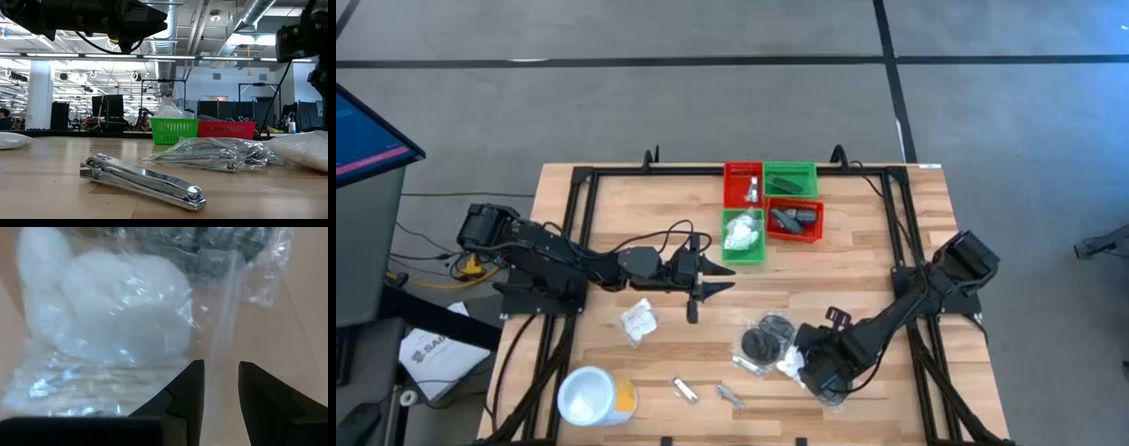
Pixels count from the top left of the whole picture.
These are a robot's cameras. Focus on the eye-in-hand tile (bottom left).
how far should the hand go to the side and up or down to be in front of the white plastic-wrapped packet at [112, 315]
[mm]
47 to the left / 26 up
